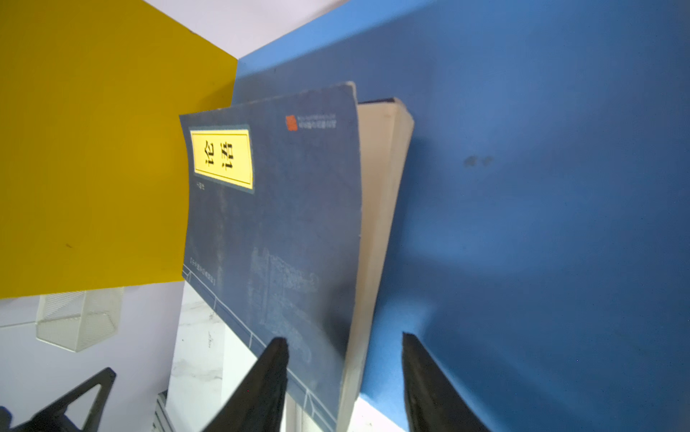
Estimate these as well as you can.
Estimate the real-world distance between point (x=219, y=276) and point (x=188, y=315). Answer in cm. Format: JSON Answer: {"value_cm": 54}
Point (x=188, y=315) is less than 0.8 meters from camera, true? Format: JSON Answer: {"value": true}
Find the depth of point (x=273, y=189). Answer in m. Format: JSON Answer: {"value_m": 0.12}
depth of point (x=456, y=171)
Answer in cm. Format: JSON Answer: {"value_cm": 10}
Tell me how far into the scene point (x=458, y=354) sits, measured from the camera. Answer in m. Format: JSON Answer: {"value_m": 0.09}
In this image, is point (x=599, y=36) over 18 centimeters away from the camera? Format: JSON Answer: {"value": false}
